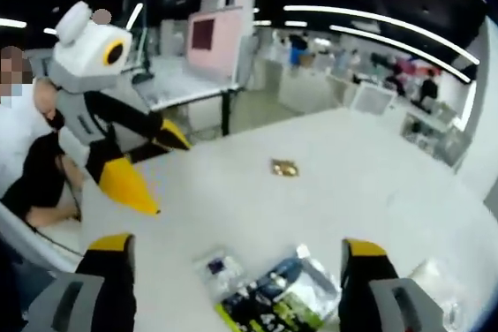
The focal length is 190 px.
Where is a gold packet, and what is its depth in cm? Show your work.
Position in the image: (285, 167)
Edge pixels: (271, 167), (298, 169)
Size in pixels = √((298 − 271)² + (169 − 167)²) = 27 px
Physical size ≈ 6.4 cm
Depth = focal length × physical size ÷ size in pixels = 190 × 6.4 ÷ 27 = 45.0 cm
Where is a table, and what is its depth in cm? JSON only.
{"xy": [363, 188], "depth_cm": 36.7}
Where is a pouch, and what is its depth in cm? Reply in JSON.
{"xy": [283, 307], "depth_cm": 17.2}
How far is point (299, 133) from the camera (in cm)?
58.2
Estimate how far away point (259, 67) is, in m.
3.119
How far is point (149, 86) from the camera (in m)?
0.543
